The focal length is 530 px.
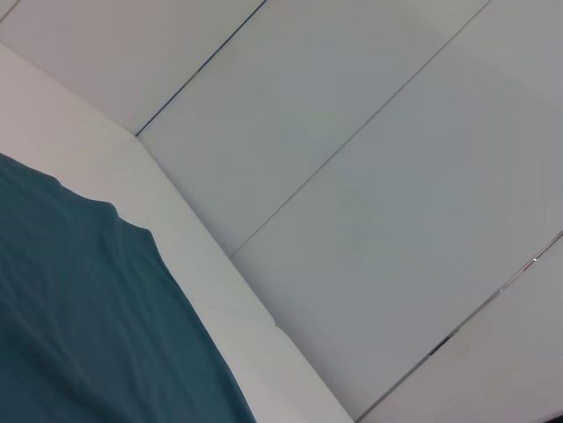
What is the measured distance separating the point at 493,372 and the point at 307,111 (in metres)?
0.572

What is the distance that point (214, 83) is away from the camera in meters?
1.181

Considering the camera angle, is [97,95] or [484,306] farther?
[97,95]

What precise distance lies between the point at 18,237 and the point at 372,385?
2.047 ft

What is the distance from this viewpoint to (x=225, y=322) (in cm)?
72.1

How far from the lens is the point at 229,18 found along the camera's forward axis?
3.777ft

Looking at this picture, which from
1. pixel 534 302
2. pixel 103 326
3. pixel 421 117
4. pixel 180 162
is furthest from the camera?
pixel 180 162

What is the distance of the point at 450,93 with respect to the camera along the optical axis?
94.8 cm

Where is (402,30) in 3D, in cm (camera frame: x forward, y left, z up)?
(101.5, -23.8, 34.7)

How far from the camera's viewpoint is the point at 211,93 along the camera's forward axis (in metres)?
1.178

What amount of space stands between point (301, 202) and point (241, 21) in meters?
0.445

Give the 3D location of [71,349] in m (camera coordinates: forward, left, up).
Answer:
(0.391, 0.147, -0.097)

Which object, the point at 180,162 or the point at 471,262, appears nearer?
the point at 471,262

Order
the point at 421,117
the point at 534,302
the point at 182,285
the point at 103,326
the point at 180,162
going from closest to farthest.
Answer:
1. the point at 103,326
2. the point at 182,285
3. the point at 534,302
4. the point at 421,117
5. the point at 180,162

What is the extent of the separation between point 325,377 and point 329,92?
53.4 cm

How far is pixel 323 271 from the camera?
970 mm

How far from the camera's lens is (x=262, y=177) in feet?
3.522

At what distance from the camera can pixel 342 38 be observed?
106.7 centimetres

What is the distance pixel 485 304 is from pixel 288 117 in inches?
20.05

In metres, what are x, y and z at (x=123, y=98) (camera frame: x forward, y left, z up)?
(1.131, 0.319, 0.245)

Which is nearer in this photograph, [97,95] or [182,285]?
[182,285]

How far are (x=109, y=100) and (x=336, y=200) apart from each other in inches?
20.33

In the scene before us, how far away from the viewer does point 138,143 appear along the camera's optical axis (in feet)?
3.909
